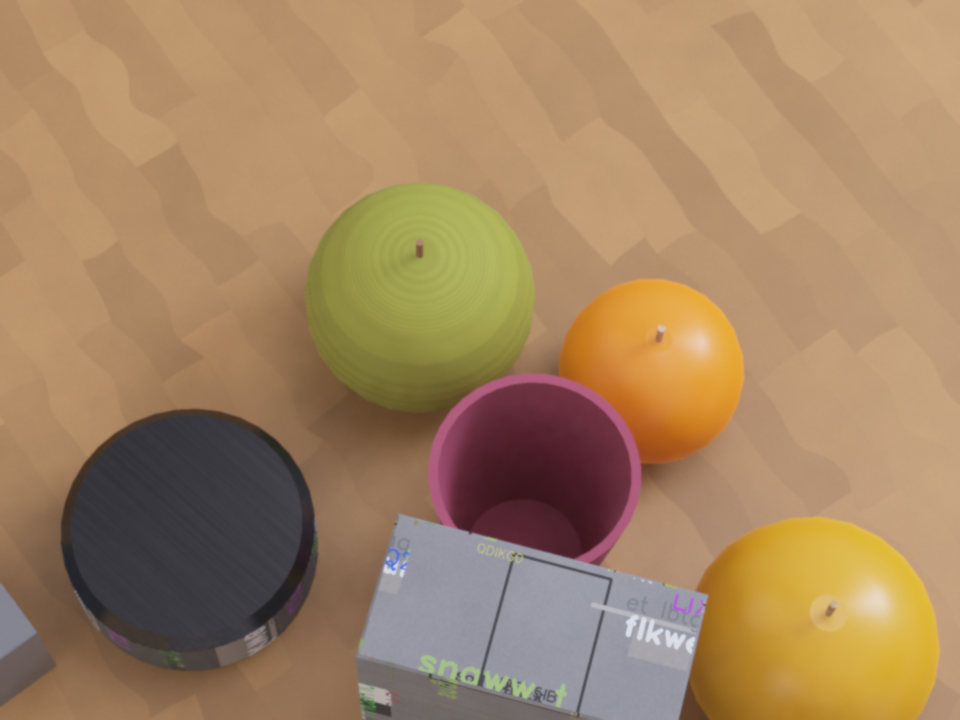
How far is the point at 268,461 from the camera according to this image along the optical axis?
796 millimetres

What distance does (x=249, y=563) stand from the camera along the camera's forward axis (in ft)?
2.570

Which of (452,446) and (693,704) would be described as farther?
(693,704)

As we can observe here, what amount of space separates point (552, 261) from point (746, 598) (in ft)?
0.563

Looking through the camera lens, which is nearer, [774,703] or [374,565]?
[774,703]

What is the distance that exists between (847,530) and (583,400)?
9.7cm

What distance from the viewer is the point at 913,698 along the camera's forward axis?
74.9cm

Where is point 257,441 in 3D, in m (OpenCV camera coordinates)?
(-0.075, 0.028, 0.799)

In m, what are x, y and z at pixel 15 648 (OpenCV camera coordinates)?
(-0.150, 0.093, 0.761)

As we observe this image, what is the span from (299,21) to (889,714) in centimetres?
34.7

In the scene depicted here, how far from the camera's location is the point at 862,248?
86.9 centimetres

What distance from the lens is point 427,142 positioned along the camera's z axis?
881 millimetres

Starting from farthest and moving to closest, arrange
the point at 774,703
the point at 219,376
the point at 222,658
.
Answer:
the point at 219,376 > the point at 222,658 > the point at 774,703

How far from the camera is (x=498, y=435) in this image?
30.57 inches

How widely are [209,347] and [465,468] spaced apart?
4.83 inches

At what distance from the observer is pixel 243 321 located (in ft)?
2.797

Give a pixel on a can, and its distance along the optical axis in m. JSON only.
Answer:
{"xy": [190, 539], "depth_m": 0.786}

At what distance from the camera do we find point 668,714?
2.042 ft
